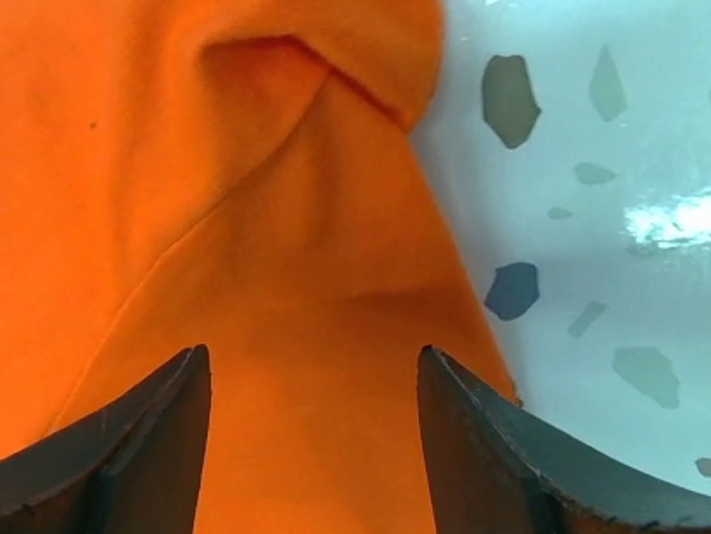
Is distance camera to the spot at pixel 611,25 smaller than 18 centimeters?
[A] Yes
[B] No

[A]

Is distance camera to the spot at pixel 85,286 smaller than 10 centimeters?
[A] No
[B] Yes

[A]

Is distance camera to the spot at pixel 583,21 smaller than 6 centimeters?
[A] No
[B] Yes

[A]

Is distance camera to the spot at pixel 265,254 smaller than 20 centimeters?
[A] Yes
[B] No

[A]

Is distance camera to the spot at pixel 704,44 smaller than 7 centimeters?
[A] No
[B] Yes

[A]

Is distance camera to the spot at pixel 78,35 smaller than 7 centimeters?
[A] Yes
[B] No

[B]

